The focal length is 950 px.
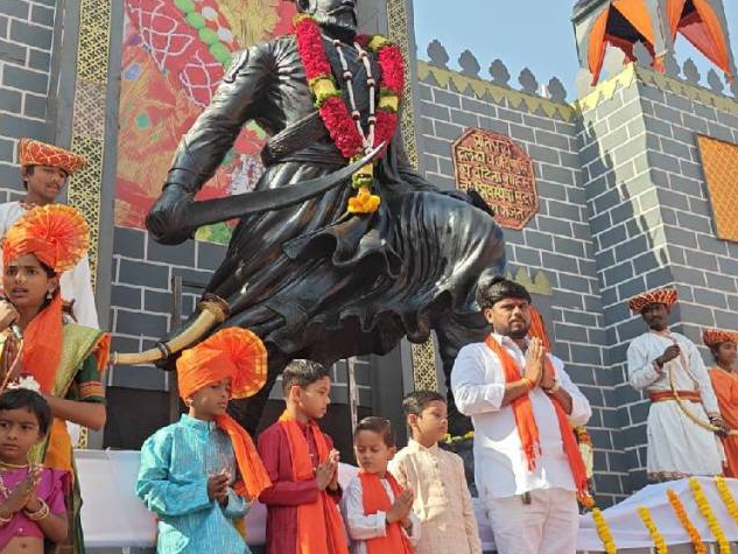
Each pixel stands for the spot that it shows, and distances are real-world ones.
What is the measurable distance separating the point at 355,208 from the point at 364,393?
109 inches

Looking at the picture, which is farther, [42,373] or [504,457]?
[504,457]

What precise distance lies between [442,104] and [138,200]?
11.5 feet

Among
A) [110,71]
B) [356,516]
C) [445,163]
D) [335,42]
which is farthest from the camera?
[445,163]

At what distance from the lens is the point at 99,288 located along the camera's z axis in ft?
18.4

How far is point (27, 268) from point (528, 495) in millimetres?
1922

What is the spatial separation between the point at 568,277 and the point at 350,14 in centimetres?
487

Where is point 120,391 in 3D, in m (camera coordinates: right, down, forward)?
(-1.52, 0.70, 5.77)

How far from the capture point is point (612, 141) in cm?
948

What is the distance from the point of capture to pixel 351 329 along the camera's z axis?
13.6ft

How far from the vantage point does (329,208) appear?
434 centimetres

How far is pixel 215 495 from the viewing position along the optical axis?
9.36 ft

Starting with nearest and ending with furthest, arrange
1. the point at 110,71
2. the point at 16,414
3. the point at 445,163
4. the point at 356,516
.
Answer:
the point at 16,414 → the point at 356,516 → the point at 110,71 → the point at 445,163

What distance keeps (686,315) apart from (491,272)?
5154mm

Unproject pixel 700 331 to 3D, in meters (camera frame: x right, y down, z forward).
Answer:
(2.96, 0.49, 8.67)

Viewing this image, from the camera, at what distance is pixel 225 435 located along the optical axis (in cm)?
315

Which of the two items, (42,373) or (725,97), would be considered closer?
(42,373)

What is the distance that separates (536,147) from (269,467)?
6.78 meters

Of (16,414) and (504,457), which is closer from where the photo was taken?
(16,414)

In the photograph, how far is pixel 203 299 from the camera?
4.10 meters

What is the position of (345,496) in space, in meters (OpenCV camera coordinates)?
(-0.08, 0.76, 3.32)

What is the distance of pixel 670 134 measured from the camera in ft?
30.8

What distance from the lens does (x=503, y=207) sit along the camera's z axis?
8.83 metres
